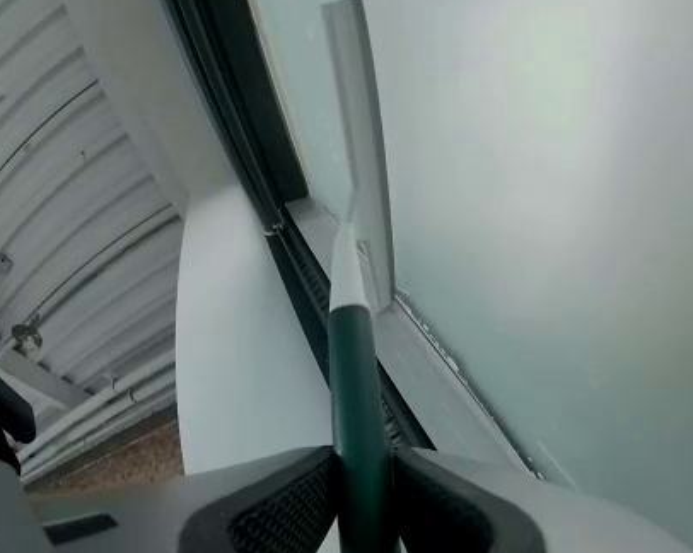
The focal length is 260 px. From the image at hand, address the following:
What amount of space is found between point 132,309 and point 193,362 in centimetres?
157.5

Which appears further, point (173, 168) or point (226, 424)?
point (173, 168)

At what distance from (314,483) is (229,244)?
0.648 meters

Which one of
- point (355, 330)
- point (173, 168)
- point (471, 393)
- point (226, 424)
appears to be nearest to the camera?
point (355, 330)

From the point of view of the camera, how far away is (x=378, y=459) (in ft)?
0.272

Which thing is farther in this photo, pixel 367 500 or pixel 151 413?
pixel 151 413

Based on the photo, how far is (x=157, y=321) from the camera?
159.3cm

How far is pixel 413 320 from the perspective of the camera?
0.251 meters

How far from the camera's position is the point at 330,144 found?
0.293m

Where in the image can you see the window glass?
[646,241]

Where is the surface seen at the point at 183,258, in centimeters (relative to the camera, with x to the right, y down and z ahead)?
(-43.8, -6.0, 65.0)

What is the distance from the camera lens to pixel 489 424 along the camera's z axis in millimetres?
167

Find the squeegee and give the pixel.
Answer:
(357, 323)

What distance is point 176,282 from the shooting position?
1523mm

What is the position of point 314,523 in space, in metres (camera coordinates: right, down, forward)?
(-0.013, 0.085, 0.065)

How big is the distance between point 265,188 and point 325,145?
6.40 inches

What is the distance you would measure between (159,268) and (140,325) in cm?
49.2

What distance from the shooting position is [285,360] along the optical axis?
361 mm

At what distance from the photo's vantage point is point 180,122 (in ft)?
2.884
